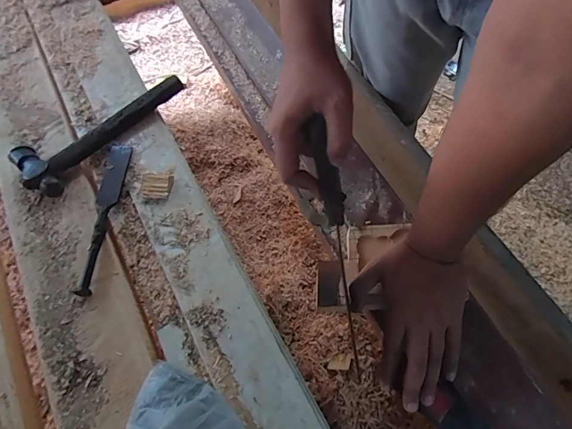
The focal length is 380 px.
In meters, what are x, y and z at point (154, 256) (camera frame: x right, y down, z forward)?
(-0.181, 0.058, 0.536)

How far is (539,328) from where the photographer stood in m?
0.519

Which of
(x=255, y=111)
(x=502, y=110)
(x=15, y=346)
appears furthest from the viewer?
(x=255, y=111)

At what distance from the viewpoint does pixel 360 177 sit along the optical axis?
56.4 centimetres

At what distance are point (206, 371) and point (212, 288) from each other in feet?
0.334

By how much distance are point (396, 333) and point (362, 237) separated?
0.409 ft

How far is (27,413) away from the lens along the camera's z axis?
47.2cm

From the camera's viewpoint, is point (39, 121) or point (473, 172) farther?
point (39, 121)

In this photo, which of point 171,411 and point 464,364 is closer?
point 171,411

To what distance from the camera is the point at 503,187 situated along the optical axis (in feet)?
0.930

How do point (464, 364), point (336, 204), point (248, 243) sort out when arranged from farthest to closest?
point (248, 243)
point (464, 364)
point (336, 204)

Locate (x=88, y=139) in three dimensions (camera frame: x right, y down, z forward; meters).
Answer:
(-0.307, -0.116, 0.606)

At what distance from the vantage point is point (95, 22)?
0.761m

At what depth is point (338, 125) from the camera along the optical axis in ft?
1.098

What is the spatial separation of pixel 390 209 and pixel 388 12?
279mm

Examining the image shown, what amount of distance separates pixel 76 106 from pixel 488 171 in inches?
26.15

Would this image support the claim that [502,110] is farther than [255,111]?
No

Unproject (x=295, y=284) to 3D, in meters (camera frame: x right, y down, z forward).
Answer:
(0.025, 0.167, 0.907)

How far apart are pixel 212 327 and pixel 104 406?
0.146 m

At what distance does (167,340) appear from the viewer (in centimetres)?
48.9

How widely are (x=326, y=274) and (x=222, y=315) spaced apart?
0.144 m

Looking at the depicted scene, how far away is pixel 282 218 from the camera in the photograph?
1.079 meters

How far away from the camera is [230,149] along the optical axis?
1.190 meters
